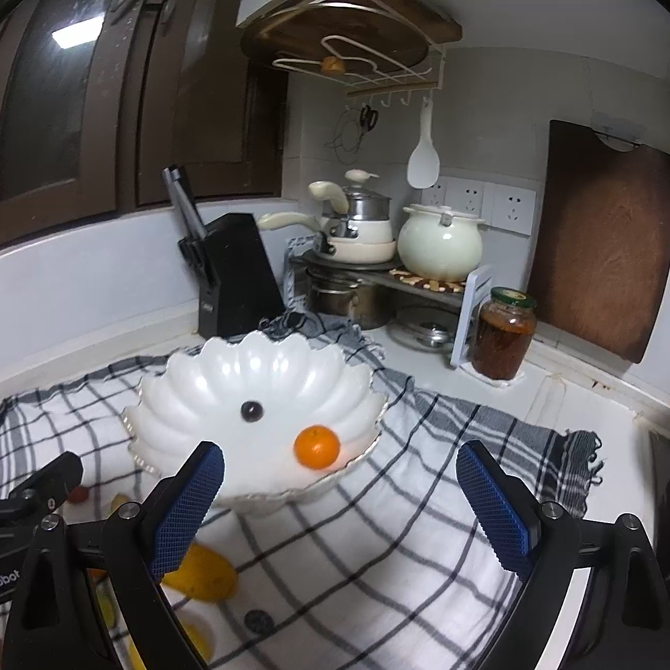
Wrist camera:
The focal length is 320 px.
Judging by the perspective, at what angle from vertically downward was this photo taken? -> 65 degrees
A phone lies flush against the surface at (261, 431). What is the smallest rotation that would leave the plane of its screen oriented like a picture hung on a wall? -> 87 degrees
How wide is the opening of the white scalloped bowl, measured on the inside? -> 0.273 metres
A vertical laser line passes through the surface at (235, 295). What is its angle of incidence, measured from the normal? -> 89 degrees
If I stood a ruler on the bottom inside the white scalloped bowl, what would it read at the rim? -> 0.061 metres
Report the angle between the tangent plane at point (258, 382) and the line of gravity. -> 53 degrees
